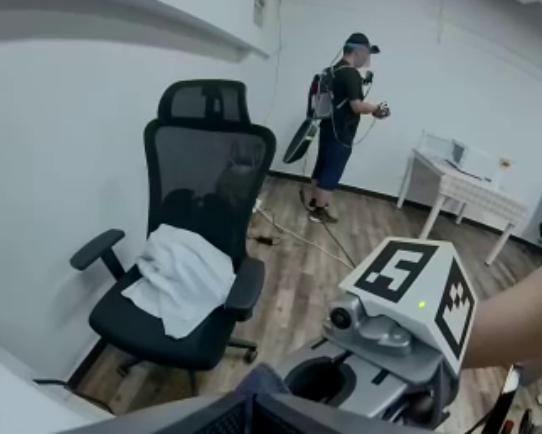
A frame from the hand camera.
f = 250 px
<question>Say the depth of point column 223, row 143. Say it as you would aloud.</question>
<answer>three feet</answer>
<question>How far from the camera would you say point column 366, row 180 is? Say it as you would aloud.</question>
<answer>eleven feet</answer>
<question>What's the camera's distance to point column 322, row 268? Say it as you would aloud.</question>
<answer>six feet</answer>
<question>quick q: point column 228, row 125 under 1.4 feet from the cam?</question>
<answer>no</answer>
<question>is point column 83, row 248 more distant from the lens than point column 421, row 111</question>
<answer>no</answer>
